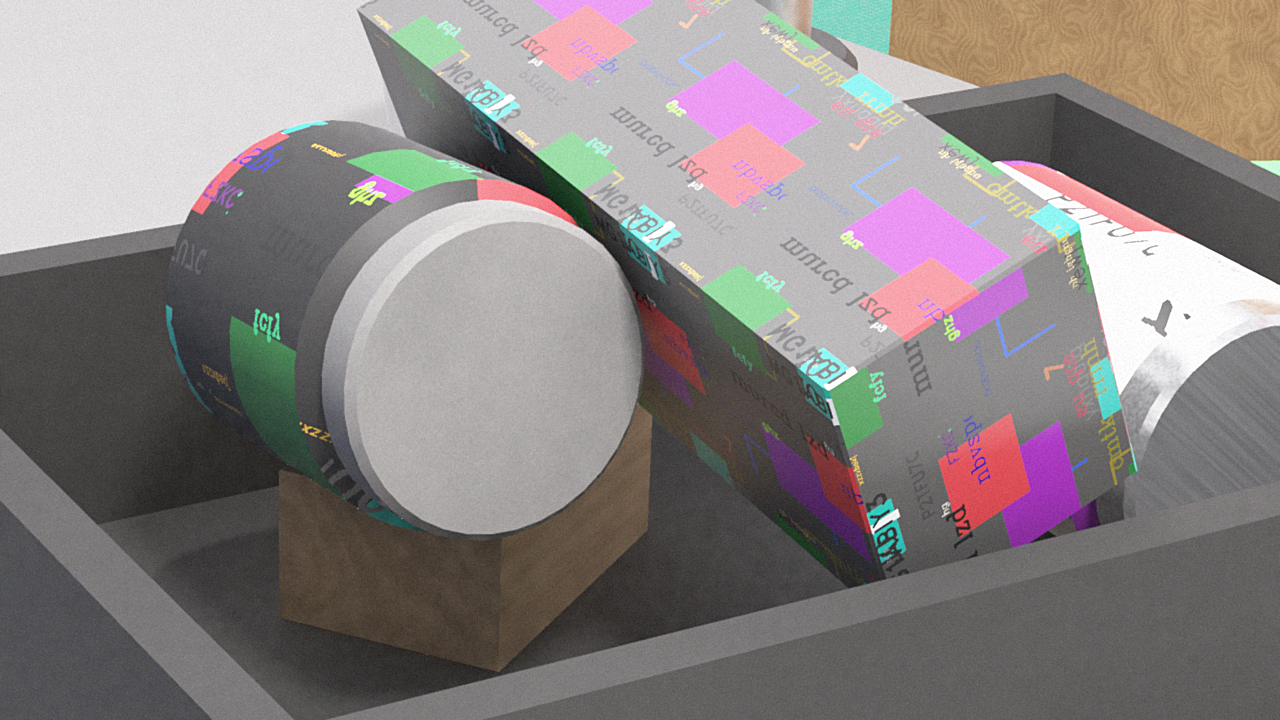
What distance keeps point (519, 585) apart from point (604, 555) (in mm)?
51

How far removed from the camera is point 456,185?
0.765 metres

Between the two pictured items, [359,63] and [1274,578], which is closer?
[1274,578]

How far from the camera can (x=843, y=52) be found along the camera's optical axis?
3.820 feet

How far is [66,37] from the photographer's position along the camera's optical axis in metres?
1.261

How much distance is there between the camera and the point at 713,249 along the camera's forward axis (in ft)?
2.450

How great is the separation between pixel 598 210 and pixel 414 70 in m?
0.088

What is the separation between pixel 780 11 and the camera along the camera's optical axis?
1141mm

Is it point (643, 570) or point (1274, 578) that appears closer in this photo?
point (1274, 578)

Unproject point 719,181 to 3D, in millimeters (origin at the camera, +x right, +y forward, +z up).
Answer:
(17, 764, 39)

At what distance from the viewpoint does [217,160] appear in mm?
1150

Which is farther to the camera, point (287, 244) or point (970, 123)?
point (970, 123)

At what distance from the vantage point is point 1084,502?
76.1 cm

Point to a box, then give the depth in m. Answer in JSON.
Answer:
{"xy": [793, 265], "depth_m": 0.736}

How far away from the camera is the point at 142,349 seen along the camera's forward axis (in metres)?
0.882

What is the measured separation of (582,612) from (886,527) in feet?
0.475

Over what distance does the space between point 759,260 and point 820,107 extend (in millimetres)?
51

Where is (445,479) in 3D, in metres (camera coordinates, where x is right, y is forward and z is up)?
(-0.042, 0.759, -0.026)
